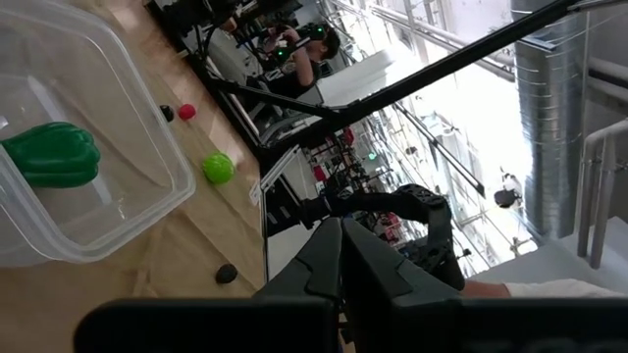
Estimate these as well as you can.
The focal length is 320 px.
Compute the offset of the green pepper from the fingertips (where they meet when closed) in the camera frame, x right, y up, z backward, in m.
(-0.183, 0.037, -0.098)
